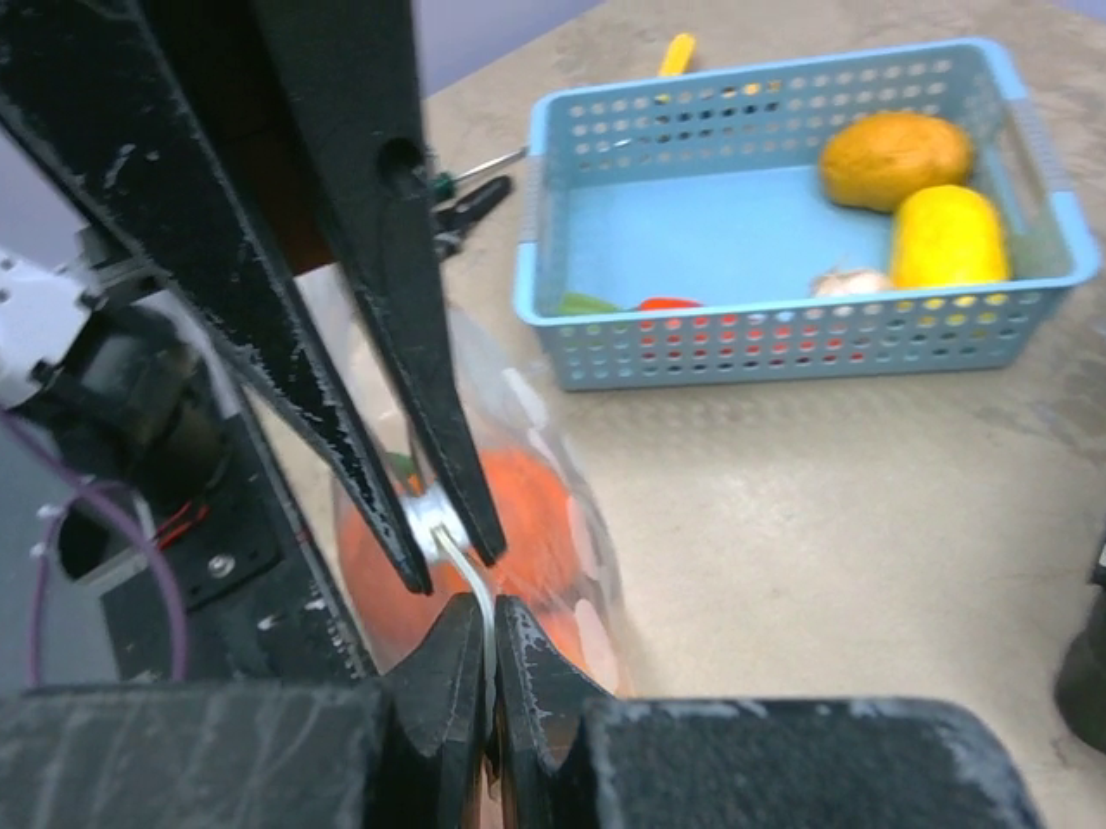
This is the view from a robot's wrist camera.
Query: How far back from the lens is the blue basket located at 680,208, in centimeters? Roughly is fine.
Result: about 56 centimeters
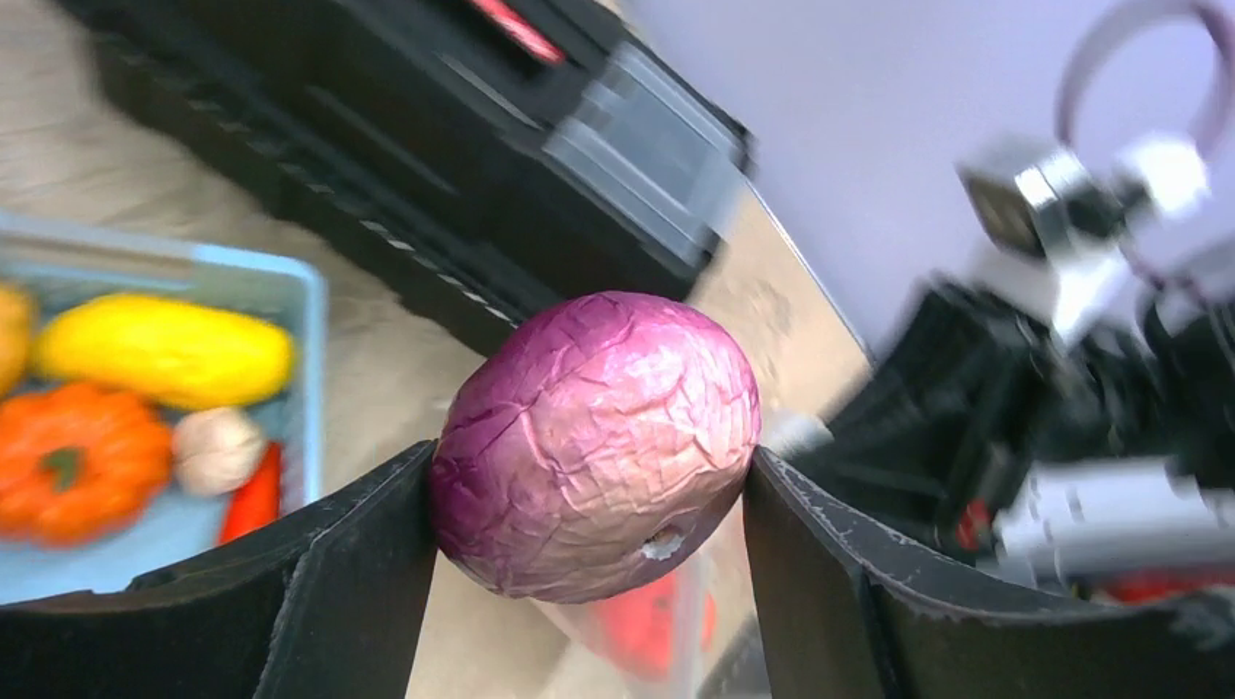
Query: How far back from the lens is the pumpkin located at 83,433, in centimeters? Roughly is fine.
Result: about 31 centimeters
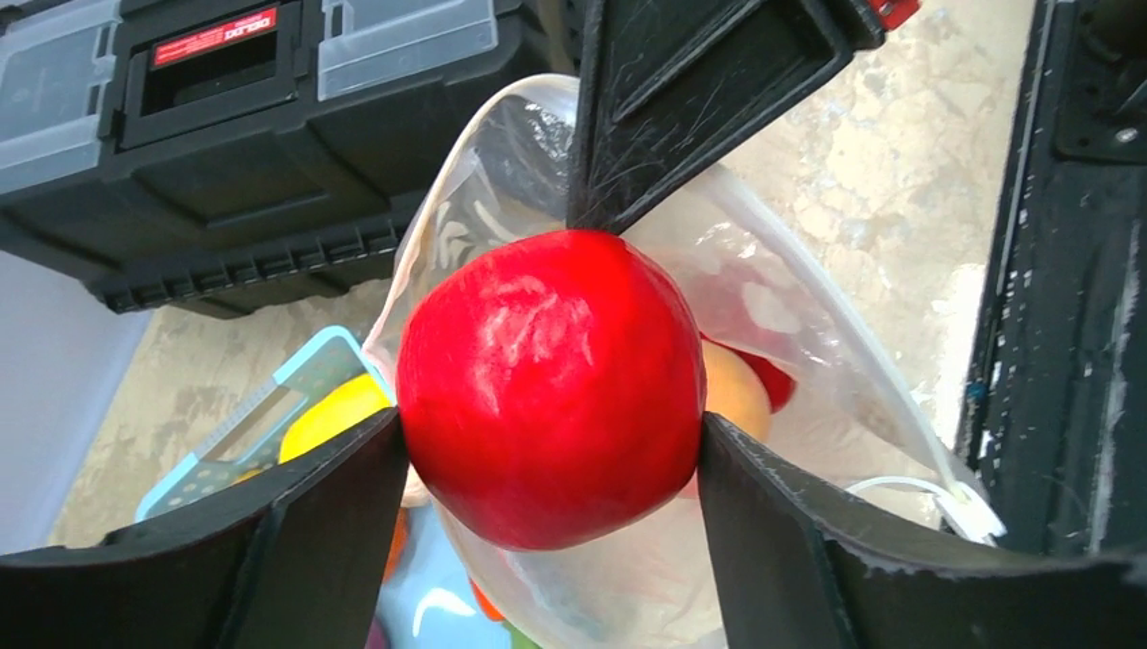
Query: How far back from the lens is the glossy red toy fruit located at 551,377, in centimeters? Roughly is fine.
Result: about 12 centimeters
